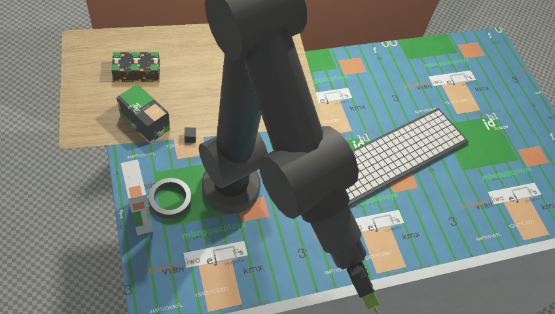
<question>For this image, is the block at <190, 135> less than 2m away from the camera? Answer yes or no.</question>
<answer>yes</answer>
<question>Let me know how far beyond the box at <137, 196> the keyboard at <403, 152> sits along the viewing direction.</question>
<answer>about 0.33m</answer>
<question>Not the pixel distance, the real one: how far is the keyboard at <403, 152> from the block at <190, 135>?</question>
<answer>about 0.56m</answer>
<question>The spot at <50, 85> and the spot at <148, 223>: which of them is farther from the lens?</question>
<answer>the spot at <50, 85></answer>
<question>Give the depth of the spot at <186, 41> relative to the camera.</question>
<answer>about 1.62m</answer>
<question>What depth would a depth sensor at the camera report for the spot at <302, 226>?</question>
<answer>about 1.34m</answer>
